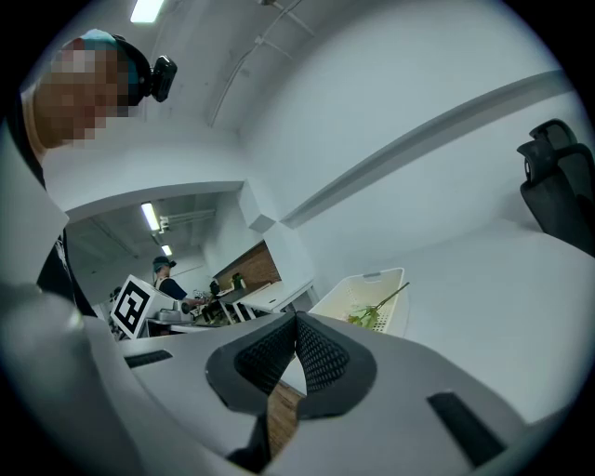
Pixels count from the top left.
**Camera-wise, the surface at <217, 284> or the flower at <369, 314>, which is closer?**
The flower at <369, 314>

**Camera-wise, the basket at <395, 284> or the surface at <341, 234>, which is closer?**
The basket at <395, 284>

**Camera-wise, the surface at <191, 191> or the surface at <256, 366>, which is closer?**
The surface at <256, 366>

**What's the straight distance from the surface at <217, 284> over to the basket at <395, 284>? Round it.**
5.4 metres

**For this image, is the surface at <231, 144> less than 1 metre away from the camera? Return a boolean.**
False

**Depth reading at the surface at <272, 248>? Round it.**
1.8 metres

